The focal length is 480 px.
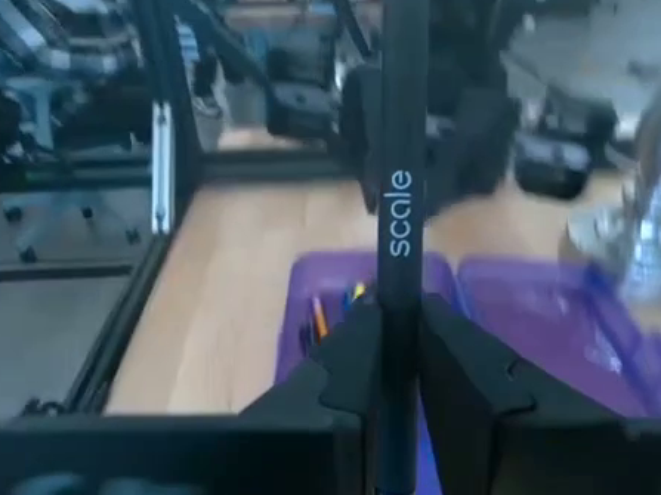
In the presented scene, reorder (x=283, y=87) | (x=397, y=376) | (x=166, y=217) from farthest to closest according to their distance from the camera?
(x=166, y=217)
(x=283, y=87)
(x=397, y=376)

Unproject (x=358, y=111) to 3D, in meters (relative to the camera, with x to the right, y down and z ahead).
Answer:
(0.015, -0.071, 0.252)

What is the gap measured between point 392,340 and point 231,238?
0.440 meters

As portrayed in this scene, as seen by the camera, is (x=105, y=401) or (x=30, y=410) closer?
(x=30, y=410)

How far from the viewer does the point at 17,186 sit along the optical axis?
61.8 cm

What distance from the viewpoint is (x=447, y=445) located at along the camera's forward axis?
0.275ft

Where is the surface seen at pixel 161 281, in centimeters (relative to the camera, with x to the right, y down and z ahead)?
(-16.0, 3.2, 46.9)

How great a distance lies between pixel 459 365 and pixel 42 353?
5.394 feet

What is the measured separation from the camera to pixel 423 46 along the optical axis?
0.313 feet

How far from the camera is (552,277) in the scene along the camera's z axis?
16.88 inches

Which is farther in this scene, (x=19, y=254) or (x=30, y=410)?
(x=19, y=254)

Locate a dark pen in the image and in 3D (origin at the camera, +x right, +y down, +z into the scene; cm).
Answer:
(395, 186), at (1.3, -1.2, 9.8)

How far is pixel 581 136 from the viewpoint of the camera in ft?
0.800

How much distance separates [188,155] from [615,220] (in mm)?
476

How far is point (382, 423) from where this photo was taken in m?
0.100

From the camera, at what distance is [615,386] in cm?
34.0

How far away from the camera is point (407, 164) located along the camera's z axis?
98 millimetres

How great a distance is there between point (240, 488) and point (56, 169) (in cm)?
68.3
